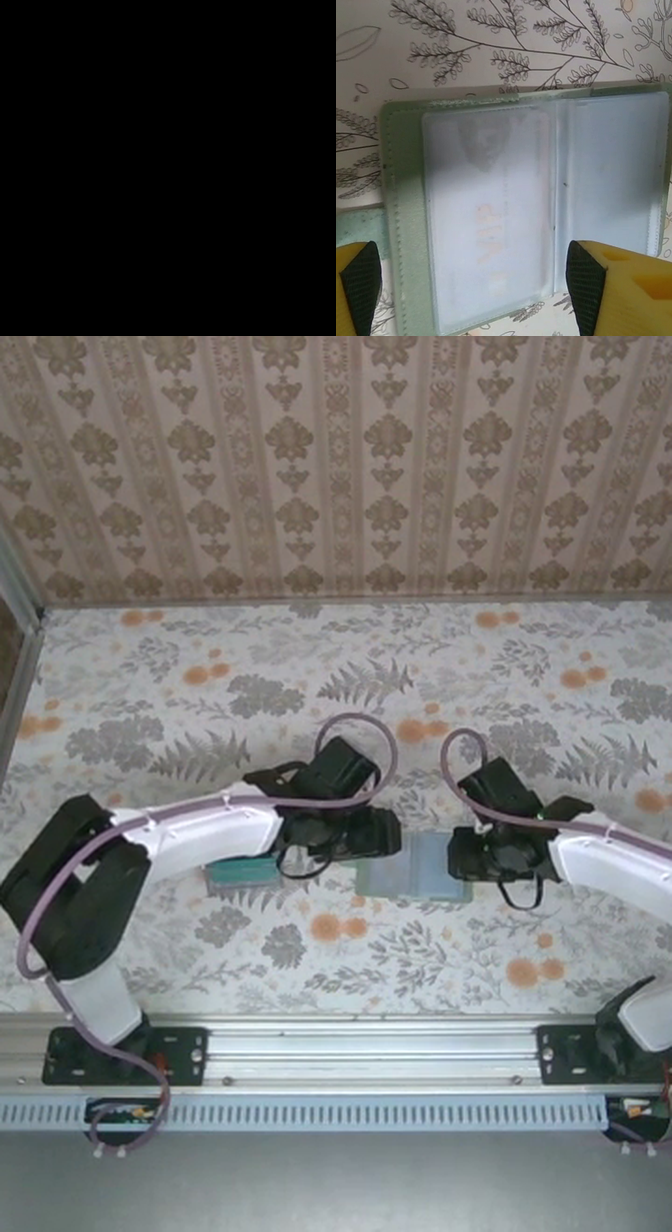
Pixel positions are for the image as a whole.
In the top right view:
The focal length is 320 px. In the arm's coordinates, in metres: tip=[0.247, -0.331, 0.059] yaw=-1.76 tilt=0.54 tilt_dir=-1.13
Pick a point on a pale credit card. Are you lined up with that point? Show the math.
Pale credit card: at (485, 221)
Where the gripper would land: (431, 214)
Error right in the picture ~ 0.023 m
Error up in the picture ~ -0.007 m
Picture right, in the arm's axes = (cos(yaw), sin(yaw)) = (cos(-1.76), sin(-1.76)) = (-0.188, -0.982)
Picture up, in the arm's axes = (-sin(yaw), cos(yaw)) = (0.982, -0.188)
Move = error right * picture right + error up * picture up = 0.023 * (-0.188, -0.982) + (-0.007) * (0.982, -0.188) = (-0.011, -0.021) m
Target = tip + move = (0.247, -0.331) + (-0.011, -0.021) = (0.236, -0.352) m
Length of the move = sqrt((-0.011)**2 + (-0.021)**2) = 0.024 m
Lined up (within 0.02 m)? 0.024 >= 0.02, so no
